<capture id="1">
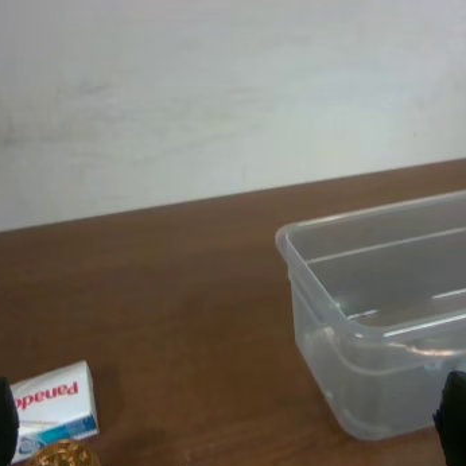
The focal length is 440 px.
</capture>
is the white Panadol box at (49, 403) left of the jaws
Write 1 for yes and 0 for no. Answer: 1
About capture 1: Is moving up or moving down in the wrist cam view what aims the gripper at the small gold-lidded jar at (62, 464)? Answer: down
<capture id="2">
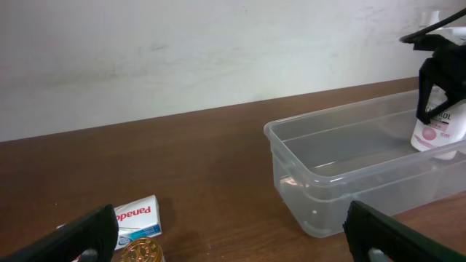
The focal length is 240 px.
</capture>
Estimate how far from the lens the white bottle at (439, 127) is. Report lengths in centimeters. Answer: 34.4
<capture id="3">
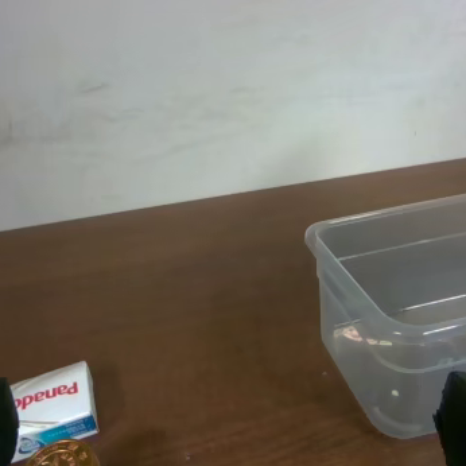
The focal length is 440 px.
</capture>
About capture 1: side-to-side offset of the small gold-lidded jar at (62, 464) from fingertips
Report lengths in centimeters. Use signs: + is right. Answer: -8.5
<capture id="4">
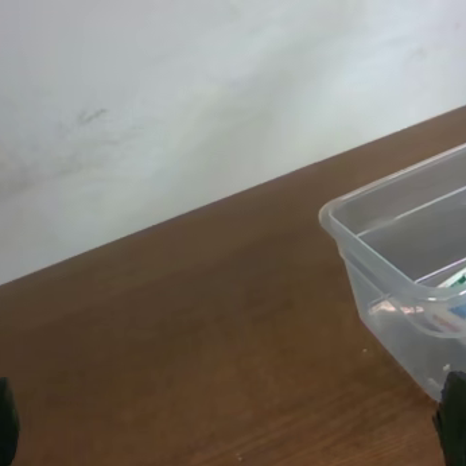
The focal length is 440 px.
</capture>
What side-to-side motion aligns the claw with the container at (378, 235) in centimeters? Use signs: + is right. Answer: 11.2
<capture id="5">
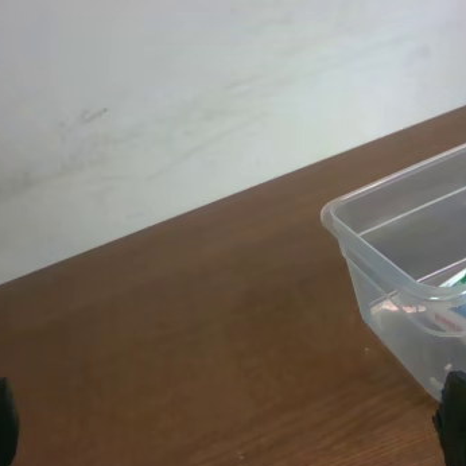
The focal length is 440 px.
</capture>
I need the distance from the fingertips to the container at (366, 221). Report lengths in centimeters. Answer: 25.1
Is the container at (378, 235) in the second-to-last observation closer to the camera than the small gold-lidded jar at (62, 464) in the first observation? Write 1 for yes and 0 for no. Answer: 0
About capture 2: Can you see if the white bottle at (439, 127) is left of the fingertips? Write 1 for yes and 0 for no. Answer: 0
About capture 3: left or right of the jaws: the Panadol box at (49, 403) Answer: left
